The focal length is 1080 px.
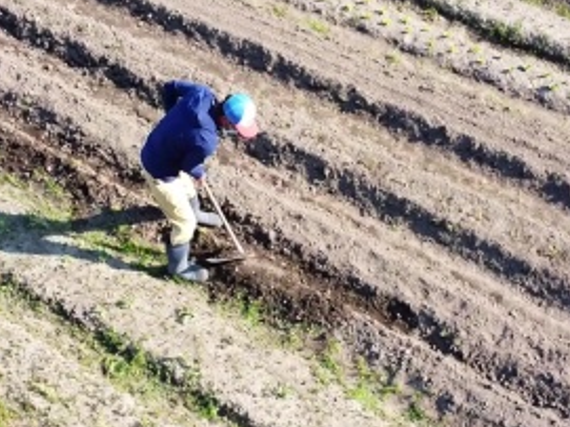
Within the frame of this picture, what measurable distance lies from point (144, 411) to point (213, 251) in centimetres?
260

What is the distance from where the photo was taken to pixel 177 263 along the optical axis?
40.5 feet

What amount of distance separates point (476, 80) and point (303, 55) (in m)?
2.53

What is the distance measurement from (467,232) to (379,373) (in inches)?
98.3

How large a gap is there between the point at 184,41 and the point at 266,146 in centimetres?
276

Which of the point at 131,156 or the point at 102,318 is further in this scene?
the point at 131,156

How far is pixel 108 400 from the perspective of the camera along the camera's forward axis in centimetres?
1095

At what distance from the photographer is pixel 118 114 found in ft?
48.2

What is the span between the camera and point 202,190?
13.4m

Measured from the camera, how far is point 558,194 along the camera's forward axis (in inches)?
548

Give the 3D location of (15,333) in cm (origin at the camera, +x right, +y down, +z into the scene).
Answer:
(-290, 129, 1157)

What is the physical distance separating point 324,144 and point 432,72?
8.08ft

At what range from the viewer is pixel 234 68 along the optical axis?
51.6 feet

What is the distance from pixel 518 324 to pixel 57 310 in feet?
17.0

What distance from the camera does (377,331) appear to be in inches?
474

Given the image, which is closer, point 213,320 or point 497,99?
point 213,320

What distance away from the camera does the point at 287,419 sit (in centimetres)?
1094

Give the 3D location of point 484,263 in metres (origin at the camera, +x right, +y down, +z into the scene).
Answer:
(2.40, 0.61, 12.94)

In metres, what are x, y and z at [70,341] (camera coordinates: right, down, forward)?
(-2.32, 1.39, 11.60)

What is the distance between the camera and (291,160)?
1416 cm

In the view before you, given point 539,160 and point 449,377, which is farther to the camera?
point 539,160
